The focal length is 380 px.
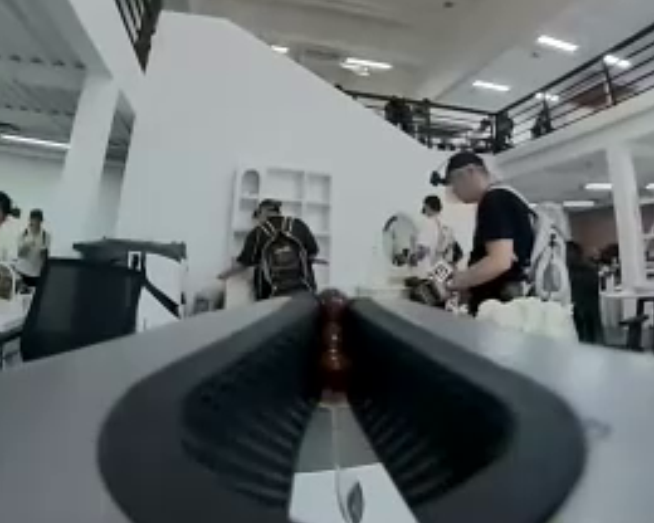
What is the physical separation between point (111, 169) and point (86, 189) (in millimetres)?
3106

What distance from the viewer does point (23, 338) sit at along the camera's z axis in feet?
4.852

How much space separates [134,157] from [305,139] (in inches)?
73.37

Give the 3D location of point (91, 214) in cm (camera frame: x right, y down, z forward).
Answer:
(-193.1, -26.7, 290.3)

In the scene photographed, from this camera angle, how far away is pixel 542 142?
17.705 feet

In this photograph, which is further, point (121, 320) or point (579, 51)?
point (579, 51)

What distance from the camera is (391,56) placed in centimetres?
862.5

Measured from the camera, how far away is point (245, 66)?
387.2 cm

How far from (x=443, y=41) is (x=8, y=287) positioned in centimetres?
934.7

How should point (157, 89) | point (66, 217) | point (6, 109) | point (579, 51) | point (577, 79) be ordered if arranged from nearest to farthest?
point (66, 217)
point (157, 89)
point (6, 109)
point (577, 79)
point (579, 51)

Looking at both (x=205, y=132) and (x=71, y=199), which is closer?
(x=71, y=199)

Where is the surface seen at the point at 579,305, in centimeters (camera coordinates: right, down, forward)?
(135.1, 32.3, 195.6)

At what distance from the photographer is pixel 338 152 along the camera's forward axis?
13.683ft

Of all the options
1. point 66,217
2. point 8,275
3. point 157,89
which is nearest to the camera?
point 8,275

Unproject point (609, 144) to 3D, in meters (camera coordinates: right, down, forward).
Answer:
(3.845, -1.279, 4.305)

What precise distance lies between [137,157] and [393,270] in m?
3.027

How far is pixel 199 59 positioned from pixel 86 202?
212.5 centimetres

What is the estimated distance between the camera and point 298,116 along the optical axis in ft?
13.238

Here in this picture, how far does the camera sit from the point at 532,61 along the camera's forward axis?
7447mm

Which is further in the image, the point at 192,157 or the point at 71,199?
the point at 192,157

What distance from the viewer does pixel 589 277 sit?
197.9 centimetres

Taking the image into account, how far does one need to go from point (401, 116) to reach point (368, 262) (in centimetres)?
356.3

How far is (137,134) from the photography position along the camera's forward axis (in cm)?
364.9
